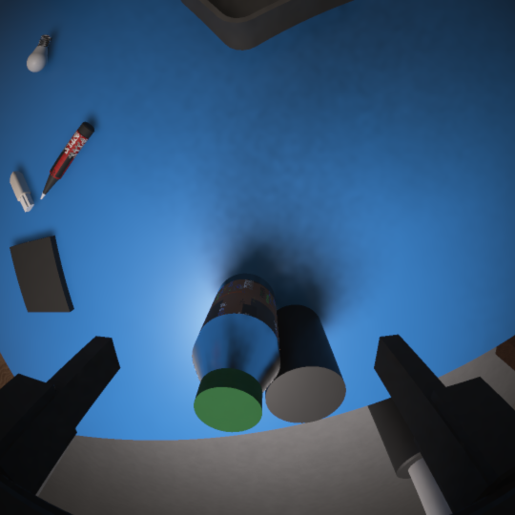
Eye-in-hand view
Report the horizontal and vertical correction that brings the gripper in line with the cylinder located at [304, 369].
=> Move the gripper 31 mm right and 32 mm down.
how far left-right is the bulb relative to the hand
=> Looks like 213 mm left.
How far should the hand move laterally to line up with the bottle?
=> About 4 mm left.
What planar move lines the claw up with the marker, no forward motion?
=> 160 mm left and 107 mm up to line up with the marker.
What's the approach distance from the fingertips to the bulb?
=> Roughly 99 mm ahead of the tips.
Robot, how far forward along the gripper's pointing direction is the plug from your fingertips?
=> About 106 mm.
